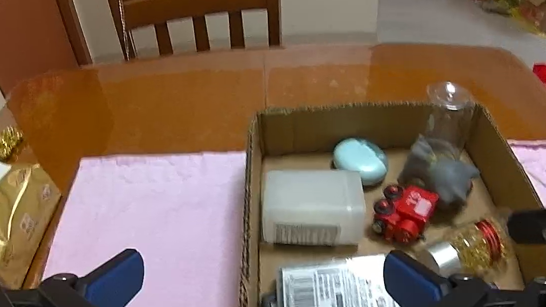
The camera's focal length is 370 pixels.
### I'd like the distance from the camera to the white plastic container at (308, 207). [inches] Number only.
11.5

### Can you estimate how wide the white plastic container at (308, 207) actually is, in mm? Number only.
81

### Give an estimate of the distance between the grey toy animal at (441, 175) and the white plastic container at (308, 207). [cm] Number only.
13.1

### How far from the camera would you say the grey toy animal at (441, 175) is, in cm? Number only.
31.2

